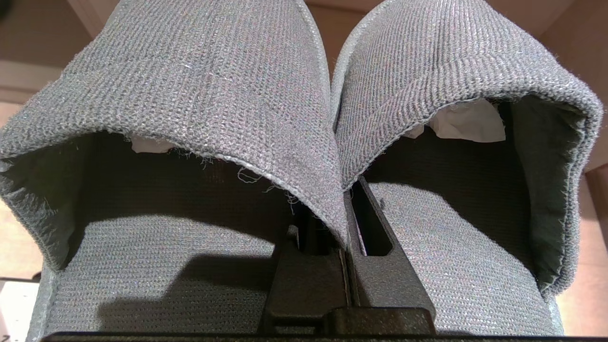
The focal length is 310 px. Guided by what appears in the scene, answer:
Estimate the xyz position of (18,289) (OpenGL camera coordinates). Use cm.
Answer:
(-37.8, -15.4, -40.0)

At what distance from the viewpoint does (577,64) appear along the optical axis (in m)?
0.881

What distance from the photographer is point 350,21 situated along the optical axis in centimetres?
98.0

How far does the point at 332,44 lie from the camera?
94.0 centimetres

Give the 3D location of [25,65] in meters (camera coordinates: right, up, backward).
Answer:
(-0.688, 0.261, -0.747)

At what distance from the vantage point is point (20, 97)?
0.749 meters

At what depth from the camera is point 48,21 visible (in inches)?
31.58

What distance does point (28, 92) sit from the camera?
732mm

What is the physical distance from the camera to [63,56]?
76.4 cm

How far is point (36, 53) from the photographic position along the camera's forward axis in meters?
0.761

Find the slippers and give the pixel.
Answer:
[304, 118]
